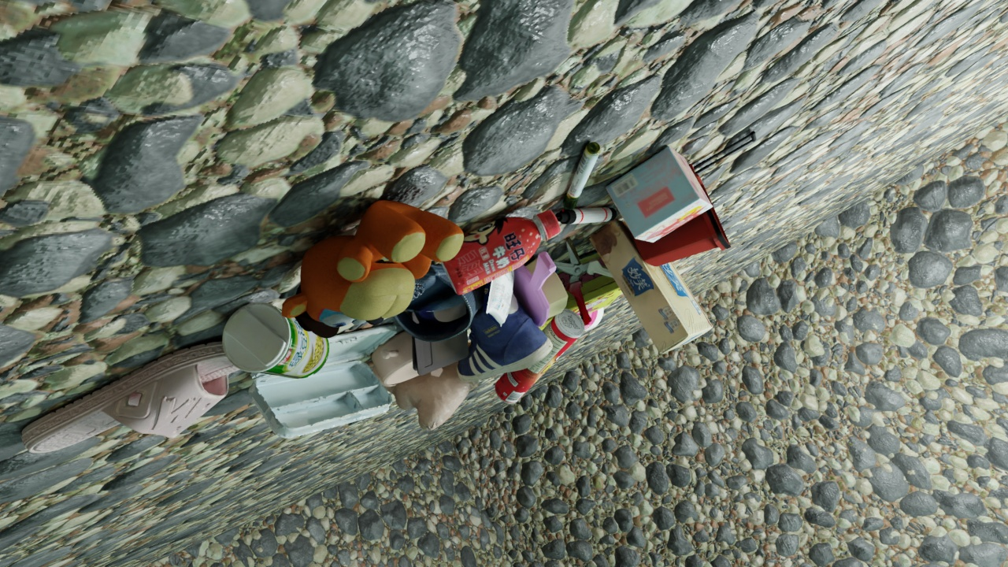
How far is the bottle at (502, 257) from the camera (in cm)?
81.3
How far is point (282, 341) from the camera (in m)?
0.707
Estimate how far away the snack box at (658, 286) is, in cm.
112.6
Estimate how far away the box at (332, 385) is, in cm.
96.0
